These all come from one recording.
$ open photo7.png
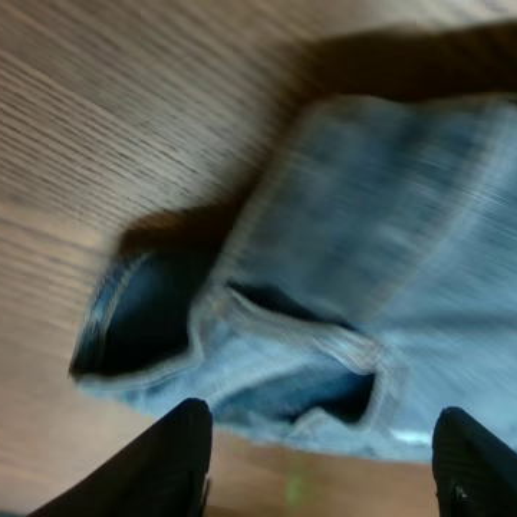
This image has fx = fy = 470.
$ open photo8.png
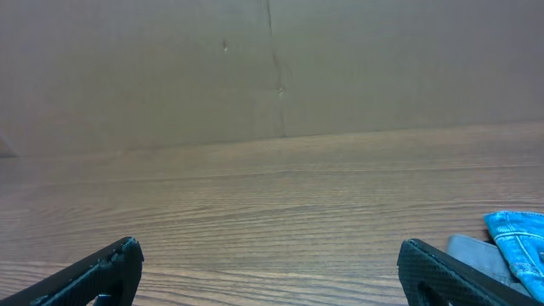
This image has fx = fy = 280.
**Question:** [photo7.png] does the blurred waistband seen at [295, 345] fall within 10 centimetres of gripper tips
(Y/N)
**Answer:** Y

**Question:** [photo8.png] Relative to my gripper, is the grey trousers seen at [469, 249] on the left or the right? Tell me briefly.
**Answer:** Should be right.

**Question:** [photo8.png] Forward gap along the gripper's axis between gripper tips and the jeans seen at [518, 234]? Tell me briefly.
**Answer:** Around 14.3 centimetres to go.

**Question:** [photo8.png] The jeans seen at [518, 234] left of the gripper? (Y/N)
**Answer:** N

